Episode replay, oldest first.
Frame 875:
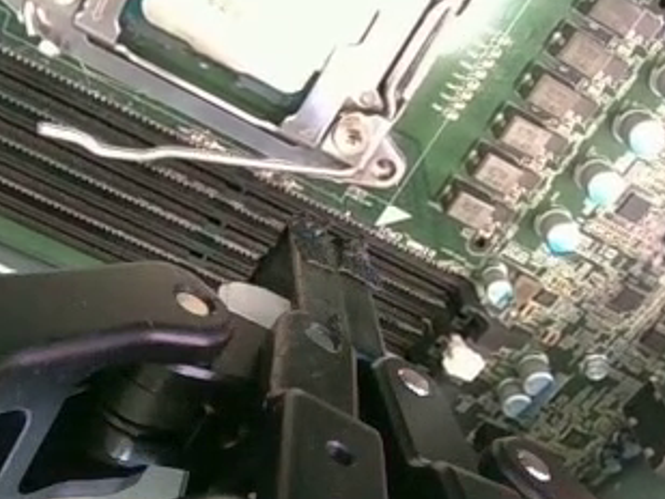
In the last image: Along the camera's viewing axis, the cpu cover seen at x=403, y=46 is 18.6 centimetres out.
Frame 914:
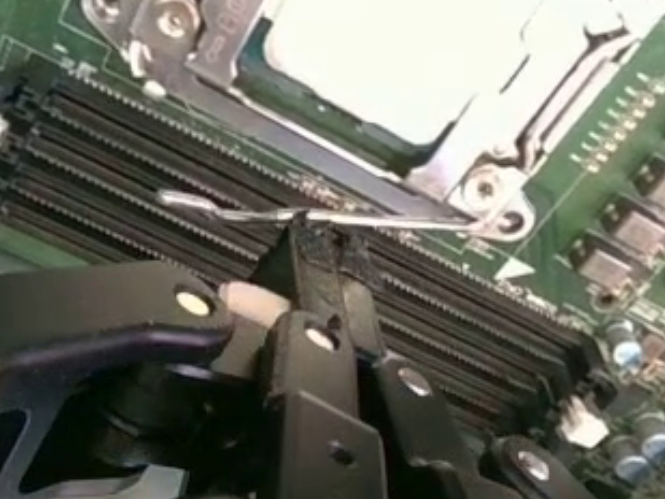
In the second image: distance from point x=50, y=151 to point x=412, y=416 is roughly 9.9 centimetres
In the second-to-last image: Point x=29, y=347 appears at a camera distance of 8.5 centimetres.
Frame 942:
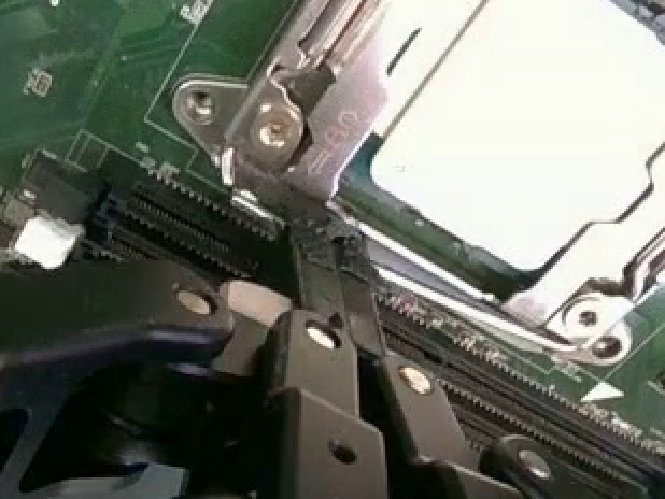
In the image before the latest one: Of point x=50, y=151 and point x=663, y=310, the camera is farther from point x=663, y=310.
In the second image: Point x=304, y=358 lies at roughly 11.3 centimetres from the camera.
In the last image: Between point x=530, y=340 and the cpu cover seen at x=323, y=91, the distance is 6.7 centimetres.
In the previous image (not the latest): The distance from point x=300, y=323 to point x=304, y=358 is 0.9 centimetres.
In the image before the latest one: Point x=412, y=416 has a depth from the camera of 11.6 centimetres.
